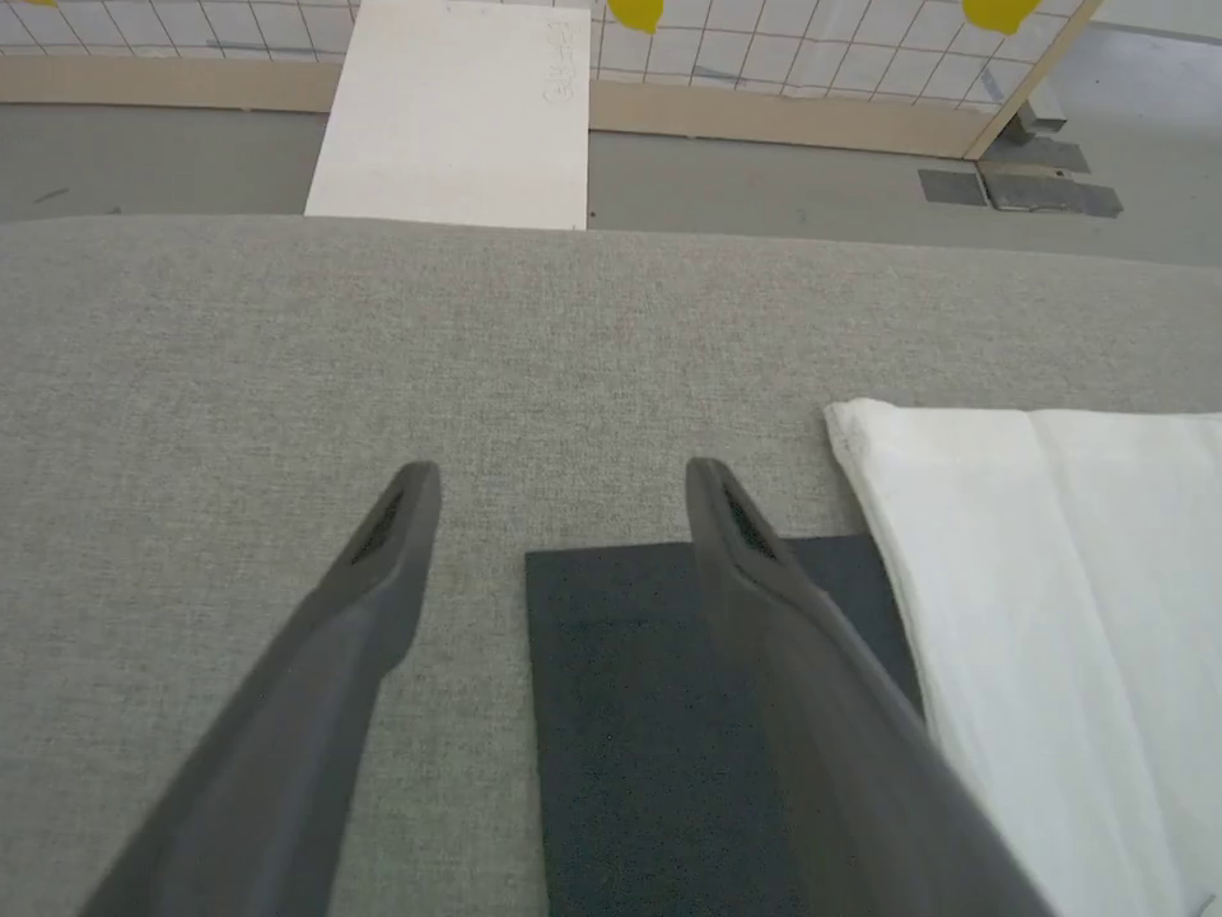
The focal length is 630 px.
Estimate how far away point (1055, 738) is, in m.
0.136
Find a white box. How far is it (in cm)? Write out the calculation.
Location: (458, 115)
Edge pixels: (332, 104), (589, 120)
Span in the image = sqrt((589 - 332)^2 + (120 - 104)^2) = 257 px
True span: about 20.5 cm
Depth = focal length * true span / span in the image = 630 * 20.5 / 257 = 50.3 cm
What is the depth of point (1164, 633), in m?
0.145
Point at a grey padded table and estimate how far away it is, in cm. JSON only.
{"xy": [46, 508], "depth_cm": 16.2}
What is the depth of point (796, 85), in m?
0.626
